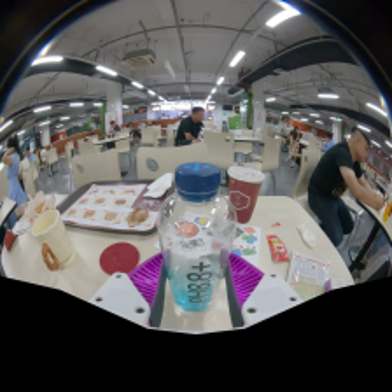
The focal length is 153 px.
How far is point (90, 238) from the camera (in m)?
0.297
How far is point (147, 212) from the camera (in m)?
0.402
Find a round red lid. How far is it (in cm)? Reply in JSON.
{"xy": [119, 258], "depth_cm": 26.1}
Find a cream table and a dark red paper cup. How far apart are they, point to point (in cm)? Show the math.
Cream table: pixel (105, 237), depth ≈ 31.1 cm
Dark red paper cup: pixel (245, 189), depth ≈ 32.6 cm
Gap in the image plane ≈ 34.6 cm
Depth gap = 32.6 - 31.1 = 1.5 cm
Total distance = √(gap in the image plane² + depth gap²) = √(34.6² + 1.5²) = 34.6 cm
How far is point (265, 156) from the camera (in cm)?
156.6
